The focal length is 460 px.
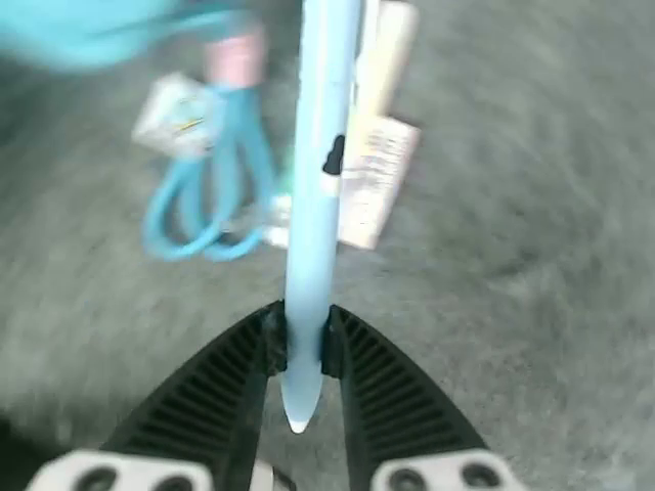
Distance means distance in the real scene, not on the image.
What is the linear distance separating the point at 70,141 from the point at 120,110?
0.03m

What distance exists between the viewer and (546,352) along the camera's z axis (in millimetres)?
246

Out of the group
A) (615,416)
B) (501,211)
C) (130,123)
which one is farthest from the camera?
(615,416)

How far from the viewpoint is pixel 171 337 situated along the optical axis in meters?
0.23

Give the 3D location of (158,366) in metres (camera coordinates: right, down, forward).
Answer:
(-0.090, 0.061, 0.232)

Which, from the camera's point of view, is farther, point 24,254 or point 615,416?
point 615,416

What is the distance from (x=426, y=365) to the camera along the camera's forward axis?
24.2cm

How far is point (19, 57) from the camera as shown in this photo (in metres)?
0.20

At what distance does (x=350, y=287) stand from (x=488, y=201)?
8.0 centimetres

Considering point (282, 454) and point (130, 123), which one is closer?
point (130, 123)

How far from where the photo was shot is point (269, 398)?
0.24 metres

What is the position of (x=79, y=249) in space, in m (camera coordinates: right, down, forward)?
(-0.121, 0.001, 0.216)

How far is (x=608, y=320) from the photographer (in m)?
0.24

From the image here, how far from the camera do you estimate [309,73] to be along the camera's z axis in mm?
102

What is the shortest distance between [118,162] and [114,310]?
7.1cm

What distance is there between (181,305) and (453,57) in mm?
173

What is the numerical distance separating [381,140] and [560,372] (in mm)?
160

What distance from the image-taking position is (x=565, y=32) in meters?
0.21

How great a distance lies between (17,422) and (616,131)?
13.01 inches

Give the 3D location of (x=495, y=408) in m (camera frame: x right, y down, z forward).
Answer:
(0.086, 0.088, 0.251)

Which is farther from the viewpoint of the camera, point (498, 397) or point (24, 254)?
point (498, 397)

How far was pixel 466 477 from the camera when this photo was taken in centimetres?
7.4

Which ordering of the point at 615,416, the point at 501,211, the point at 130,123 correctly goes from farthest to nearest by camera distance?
1. the point at 615,416
2. the point at 501,211
3. the point at 130,123
